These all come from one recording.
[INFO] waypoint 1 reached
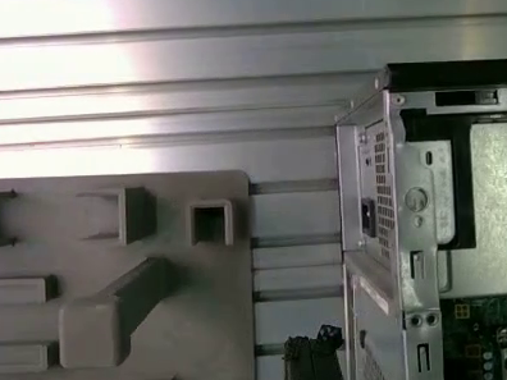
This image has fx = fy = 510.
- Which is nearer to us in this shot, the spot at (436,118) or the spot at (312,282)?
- The spot at (436,118)
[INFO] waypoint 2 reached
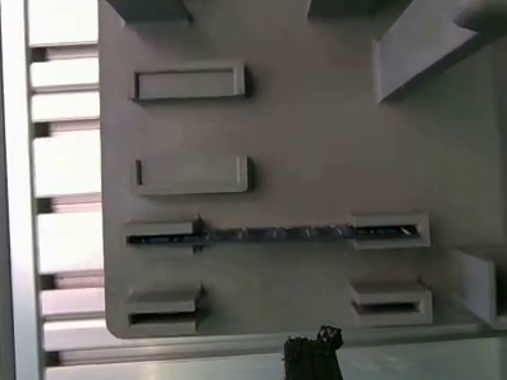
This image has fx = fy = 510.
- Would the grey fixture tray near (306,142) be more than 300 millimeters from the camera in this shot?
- No
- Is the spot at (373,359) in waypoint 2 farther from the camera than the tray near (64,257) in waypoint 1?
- No
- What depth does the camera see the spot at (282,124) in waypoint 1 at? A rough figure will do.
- About 375 millimeters
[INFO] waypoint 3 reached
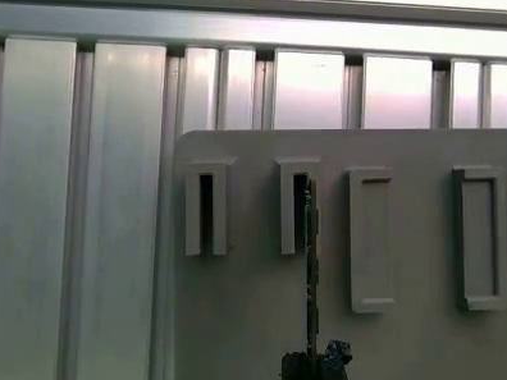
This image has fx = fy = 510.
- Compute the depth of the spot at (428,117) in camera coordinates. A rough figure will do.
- About 221 millimeters
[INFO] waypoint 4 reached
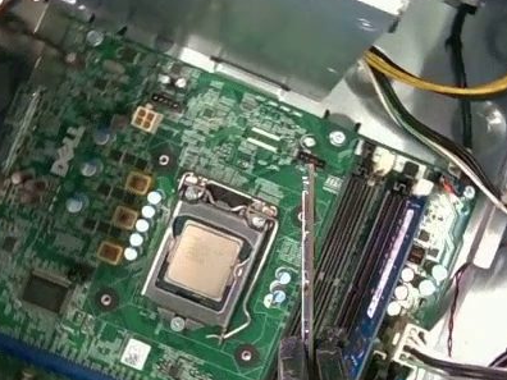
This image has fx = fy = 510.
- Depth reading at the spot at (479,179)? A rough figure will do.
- About 245 millimeters
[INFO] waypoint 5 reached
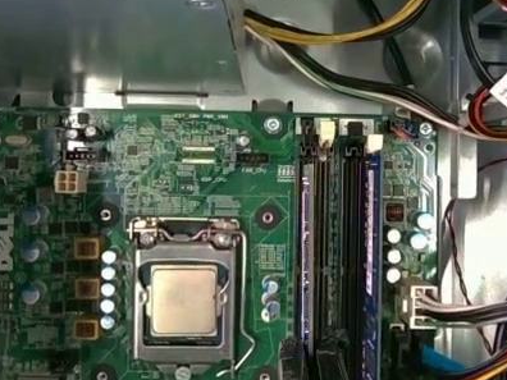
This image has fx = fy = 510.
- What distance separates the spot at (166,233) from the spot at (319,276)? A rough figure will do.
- About 72 millimeters
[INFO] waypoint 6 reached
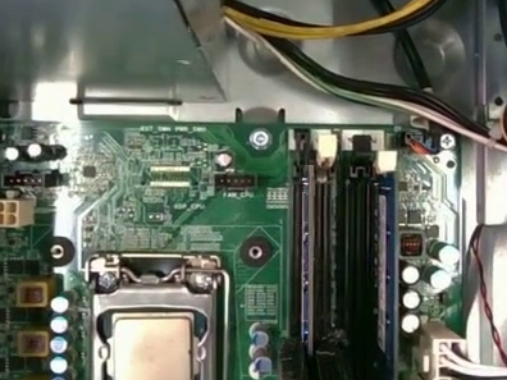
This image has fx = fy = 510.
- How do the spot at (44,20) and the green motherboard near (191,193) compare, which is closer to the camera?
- The spot at (44,20)
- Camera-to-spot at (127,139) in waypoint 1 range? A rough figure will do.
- About 379 millimeters
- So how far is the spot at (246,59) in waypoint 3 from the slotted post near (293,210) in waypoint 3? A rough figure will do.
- About 70 millimeters
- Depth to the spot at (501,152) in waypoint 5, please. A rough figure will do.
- About 249 millimeters
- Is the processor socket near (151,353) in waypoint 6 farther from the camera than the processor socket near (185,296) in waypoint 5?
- No
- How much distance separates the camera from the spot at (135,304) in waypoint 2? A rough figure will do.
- About 239 millimeters
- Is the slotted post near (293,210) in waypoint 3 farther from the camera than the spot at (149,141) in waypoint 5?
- No
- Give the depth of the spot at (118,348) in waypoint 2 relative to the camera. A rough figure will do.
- About 270 millimeters
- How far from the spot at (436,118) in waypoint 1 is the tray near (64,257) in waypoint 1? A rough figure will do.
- About 282 millimeters
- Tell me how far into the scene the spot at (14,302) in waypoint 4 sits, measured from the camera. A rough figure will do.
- About 260 millimeters
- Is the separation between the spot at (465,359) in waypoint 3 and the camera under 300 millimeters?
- Yes
